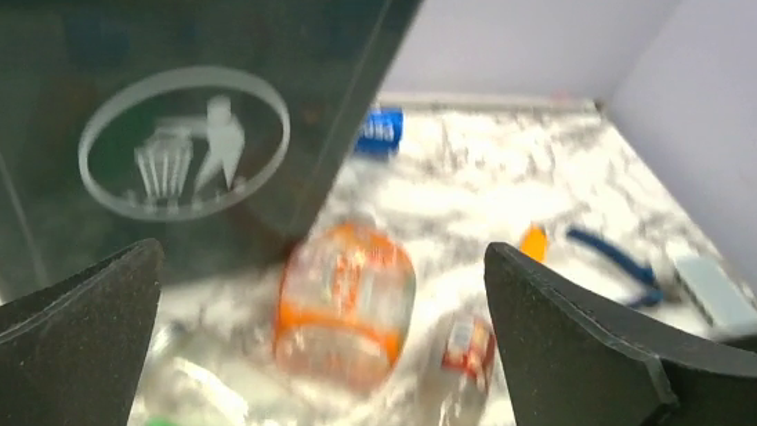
Input: Swiping on a touchscreen showing this image from the label @ (163, 148) straight over to the bottle @ (455, 381), would the swipe go left or right?
Output: Right.
Input: Suppose the gripper grabbed at its current spot and missed the bottle @ (455, 381); from the camera's view, was the bottle @ (455, 381) to the left or right of the miss?
Output: Right.
Input: To keep a napkin apart from the label @ (163, 148), which side of the photo, left or right, should it be placed on?
Output: Right.
